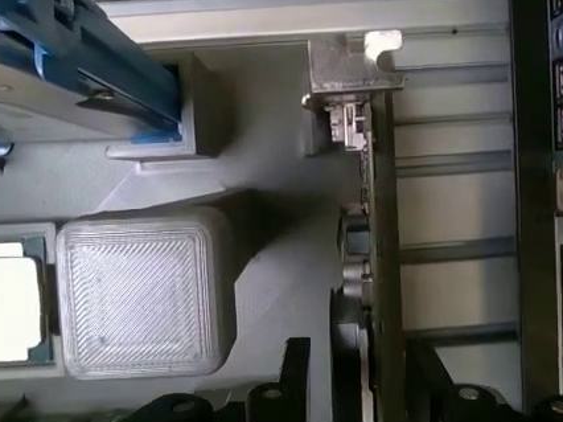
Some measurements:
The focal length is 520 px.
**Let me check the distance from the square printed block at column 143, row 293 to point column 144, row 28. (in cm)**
17.5

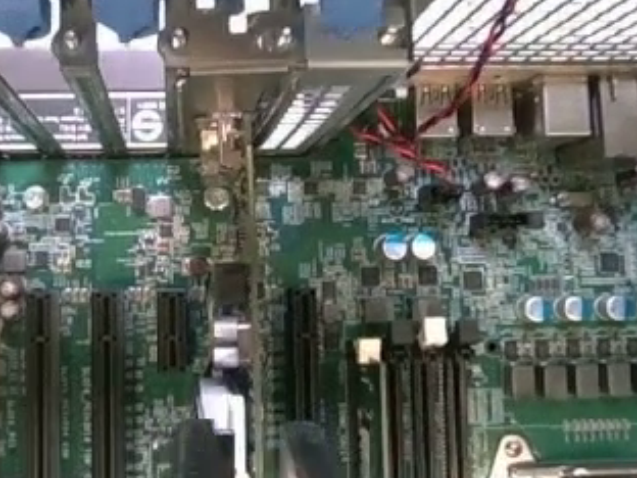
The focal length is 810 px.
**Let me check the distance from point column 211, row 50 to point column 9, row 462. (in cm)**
15.7

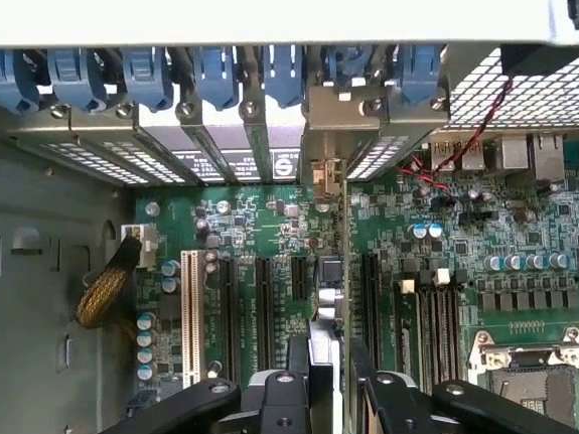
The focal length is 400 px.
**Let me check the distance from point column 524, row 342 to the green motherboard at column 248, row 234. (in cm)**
17.7

